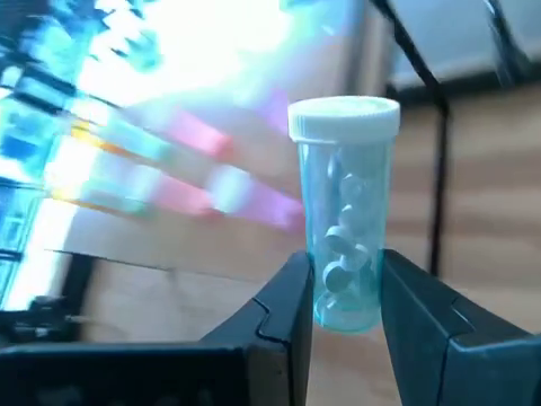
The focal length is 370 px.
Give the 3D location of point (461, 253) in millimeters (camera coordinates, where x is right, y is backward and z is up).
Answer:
(175, -316, -46)

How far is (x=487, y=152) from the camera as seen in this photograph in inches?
12.86

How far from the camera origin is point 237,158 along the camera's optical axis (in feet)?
1.036

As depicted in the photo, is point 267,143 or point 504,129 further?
point 504,129

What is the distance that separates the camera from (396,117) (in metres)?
0.086

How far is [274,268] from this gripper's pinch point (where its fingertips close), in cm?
15.3

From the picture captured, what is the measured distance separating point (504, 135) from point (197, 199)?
291mm

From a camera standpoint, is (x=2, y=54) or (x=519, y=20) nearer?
(x=519, y=20)

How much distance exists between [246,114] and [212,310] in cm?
28.4

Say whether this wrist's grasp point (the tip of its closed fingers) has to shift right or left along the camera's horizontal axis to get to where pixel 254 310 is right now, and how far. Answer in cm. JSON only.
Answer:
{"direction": "left", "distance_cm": 2.6}

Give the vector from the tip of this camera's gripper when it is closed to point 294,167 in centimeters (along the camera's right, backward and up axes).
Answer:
(-0.5, -16.3, 4.5)

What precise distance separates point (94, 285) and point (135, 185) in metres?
0.390

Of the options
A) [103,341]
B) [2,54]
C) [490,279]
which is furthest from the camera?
[2,54]

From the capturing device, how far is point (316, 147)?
0.087 m

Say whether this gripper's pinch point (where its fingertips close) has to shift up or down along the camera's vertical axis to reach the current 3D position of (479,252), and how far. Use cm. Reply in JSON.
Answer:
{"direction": "down", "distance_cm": 2.5}

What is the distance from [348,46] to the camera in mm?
267

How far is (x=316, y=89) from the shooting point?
27.6 cm

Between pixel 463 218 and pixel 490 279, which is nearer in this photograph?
pixel 490 279

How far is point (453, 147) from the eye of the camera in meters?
0.349

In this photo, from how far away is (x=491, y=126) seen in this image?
33.1cm

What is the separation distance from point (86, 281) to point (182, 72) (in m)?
0.496

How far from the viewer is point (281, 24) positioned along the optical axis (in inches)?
13.05

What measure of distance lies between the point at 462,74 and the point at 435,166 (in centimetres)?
9.9

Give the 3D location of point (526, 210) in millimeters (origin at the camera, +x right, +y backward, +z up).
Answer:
(222, -292, -6)

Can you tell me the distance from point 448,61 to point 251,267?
0.972 ft

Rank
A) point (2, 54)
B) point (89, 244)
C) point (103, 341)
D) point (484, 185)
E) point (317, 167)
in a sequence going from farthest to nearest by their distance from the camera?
point (2, 54), point (103, 341), point (89, 244), point (484, 185), point (317, 167)

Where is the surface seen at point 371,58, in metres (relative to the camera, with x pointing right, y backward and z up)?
(0.071, -0.251, 0.102)
